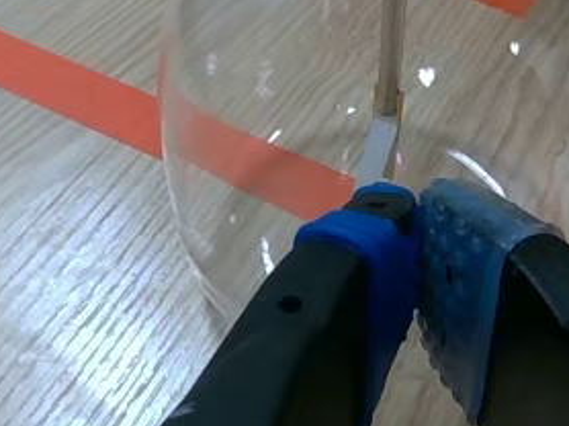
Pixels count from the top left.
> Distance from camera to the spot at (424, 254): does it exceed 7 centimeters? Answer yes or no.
Yes
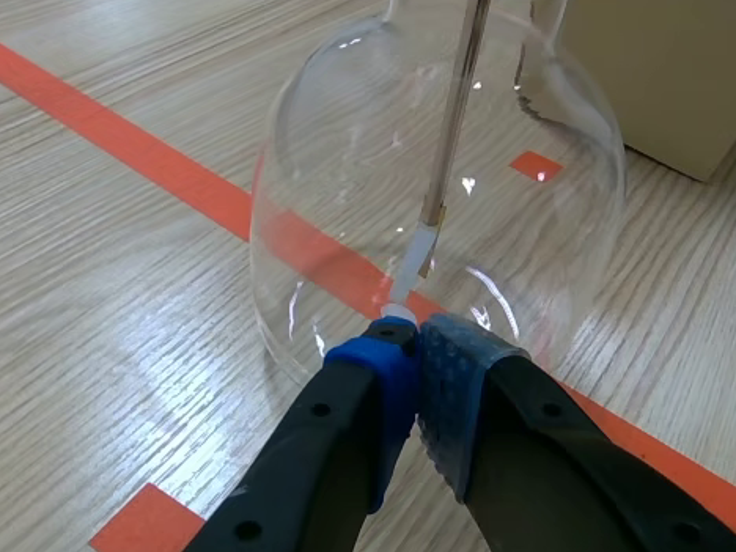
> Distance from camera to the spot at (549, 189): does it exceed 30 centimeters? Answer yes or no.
No
